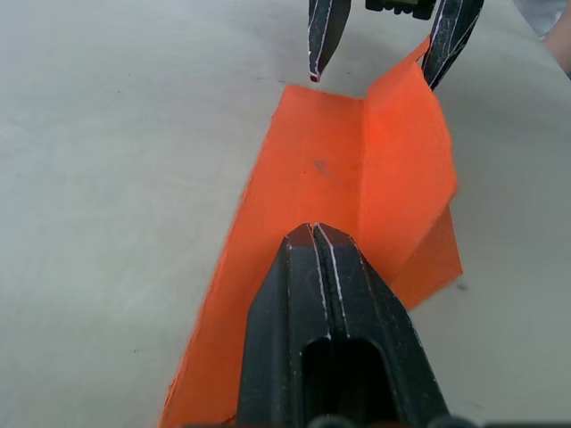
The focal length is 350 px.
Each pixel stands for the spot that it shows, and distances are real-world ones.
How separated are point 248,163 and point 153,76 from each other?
0.070 m

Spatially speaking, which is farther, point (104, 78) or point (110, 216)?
point (104, 78)

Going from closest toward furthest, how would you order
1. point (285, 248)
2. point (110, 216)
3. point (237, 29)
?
1. point (285, 248)
2. point (110, 216)
3. point (237, 29)

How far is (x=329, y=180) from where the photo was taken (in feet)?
0.398

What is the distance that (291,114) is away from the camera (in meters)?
0.148

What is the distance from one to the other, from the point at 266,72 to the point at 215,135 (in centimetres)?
5.8

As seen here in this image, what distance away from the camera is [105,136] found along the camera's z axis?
129 mm

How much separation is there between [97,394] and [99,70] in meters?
0.136

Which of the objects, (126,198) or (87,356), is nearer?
(87,356)

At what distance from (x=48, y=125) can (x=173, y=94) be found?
49mm

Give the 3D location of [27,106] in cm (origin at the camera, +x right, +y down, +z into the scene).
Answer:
(-9.9, -4.1, 13.3)

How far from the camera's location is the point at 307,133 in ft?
0.451

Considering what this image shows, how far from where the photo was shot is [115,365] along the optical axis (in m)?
0.082

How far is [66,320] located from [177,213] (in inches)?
1.63

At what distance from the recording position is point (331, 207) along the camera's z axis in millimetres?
114

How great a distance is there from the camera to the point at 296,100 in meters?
0.158

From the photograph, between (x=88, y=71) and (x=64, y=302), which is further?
(x=88, y=71)

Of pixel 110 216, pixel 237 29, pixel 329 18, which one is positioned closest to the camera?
pixel 110 216

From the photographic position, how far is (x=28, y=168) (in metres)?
0.114

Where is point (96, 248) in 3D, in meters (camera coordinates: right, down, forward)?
(-0.054, 0.010, 0.100)

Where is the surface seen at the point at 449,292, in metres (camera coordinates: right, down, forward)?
(0.048, 0.023, 0.103)

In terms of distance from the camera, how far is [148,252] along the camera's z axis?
101 millimetres

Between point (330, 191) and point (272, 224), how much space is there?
25mm
